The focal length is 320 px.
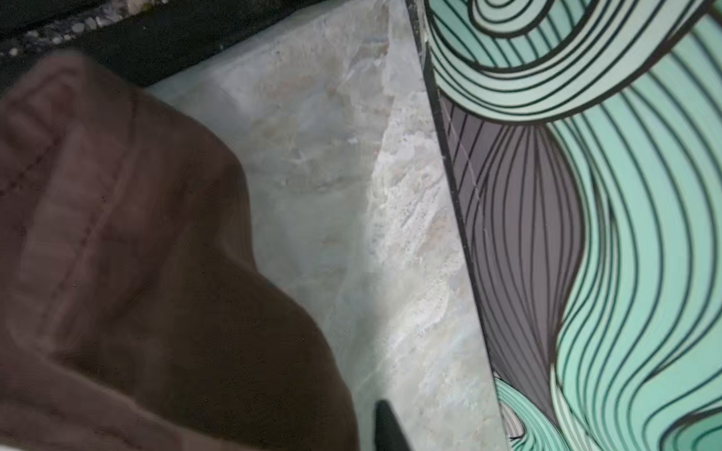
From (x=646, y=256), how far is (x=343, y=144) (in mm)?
193

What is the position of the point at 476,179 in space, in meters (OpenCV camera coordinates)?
(0.089, -0.034, 0.255)

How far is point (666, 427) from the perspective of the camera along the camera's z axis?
0.880ft

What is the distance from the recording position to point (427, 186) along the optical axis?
8.88 inches

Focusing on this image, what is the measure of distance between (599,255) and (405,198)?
5.34 inches

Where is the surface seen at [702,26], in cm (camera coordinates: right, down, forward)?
(13.4, -7.3, 13.2)

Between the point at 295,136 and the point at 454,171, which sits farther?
the point at 454,171

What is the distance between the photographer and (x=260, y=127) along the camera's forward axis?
145 mm

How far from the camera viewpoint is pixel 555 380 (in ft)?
1.098

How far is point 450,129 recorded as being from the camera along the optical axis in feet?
0.804

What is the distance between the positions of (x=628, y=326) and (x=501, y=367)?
179 mm

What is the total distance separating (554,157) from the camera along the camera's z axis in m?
0.205

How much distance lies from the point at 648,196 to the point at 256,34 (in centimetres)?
21.5

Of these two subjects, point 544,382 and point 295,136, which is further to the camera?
point 544,382

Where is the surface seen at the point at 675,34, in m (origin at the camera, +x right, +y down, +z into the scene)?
(0.130, -0.074, 0.139)

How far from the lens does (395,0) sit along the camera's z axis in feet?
0.574

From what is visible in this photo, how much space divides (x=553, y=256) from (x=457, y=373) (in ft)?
0.458

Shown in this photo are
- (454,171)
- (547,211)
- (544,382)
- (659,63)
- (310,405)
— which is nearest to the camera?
(310,405)

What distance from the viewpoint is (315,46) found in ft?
0.502

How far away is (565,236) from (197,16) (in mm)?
259

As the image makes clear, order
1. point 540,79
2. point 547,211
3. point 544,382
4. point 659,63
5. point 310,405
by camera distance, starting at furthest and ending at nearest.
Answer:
point 544,382, point 547,211, point 540,79, point 659,63, point 310,405

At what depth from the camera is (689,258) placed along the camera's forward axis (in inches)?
7.26
